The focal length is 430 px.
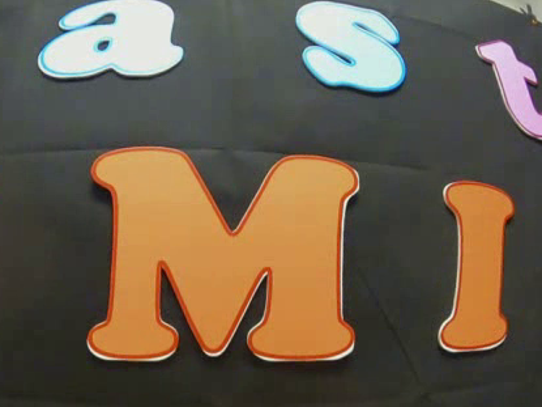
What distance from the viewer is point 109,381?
0.475m

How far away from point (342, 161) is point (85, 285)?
429 millimetres

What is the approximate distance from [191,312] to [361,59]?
58.5 cm

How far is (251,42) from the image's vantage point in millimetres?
691

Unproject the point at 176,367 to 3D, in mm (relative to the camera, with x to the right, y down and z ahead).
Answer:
(-121, 243, 500)

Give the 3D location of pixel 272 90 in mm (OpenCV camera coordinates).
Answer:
(9, -208, 661)

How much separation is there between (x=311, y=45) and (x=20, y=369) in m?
0.766

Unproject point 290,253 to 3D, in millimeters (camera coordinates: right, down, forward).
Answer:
(27, 76, 571)

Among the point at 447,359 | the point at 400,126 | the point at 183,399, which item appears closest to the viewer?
the point at 183,399

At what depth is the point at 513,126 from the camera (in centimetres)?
77.8

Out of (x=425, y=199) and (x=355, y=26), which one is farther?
(x=355, y=26)

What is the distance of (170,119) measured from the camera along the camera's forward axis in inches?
23.84

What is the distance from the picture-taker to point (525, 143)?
771 mm

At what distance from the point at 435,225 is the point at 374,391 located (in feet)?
1.008

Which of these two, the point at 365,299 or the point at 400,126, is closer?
the point at 365,299

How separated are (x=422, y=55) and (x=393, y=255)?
1.563 feet

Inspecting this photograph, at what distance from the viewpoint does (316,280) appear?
56.9cm

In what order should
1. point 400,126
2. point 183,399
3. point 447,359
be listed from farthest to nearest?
point 400,126, point 447,359, point 183,399

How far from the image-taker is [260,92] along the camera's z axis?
65.5cm

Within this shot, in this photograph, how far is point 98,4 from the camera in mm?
674

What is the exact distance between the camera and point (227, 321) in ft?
1.716

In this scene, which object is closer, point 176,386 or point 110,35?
point 176,386

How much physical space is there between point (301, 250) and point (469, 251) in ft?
0.982
